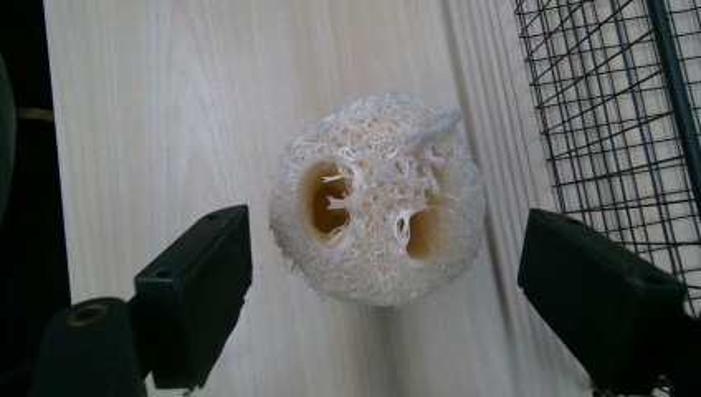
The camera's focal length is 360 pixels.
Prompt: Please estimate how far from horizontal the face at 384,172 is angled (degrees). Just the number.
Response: 7

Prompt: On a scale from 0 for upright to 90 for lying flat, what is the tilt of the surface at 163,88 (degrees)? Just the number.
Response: 90

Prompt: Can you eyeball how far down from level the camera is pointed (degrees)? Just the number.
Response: 85

